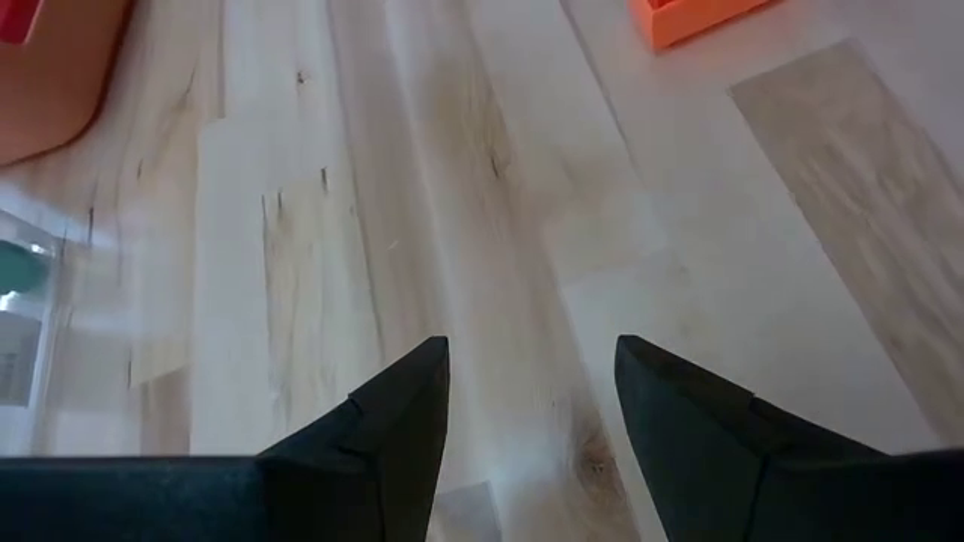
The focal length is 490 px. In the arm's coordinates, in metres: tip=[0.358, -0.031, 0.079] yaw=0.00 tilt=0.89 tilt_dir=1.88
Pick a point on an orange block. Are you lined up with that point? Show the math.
Orange block: pixel (665, 30)
Where the gripper would land if lowered vertically: (588, 420)
Error right in the image ≈ 0.051 m
Error up in the image ≈ 0.149 m
Image right, in the arm's axes = (cos(yaw), sin(yaw)) = (cos(0.00), sin(0.00)) = (1.000, 0.000)
Image up, in the arm's axes = (-sin(yaw), cos(yaw)) = (0.000, 1.000)
Move = error right · image right + error up · image up = 0.051 · (1.000, 0.000) + 0.149 · (0.000, 1.000) = (0.051, 0.149) m
New position = tip + move = (0.358, -0.031) + (0.051, 0.149) = (0.409, 0.118) m
Distance to move = √(0.051² + 0.149²) = 0.157 m
Lined up (within 0.02 m)? 0.157 ≥ 0.02, so no
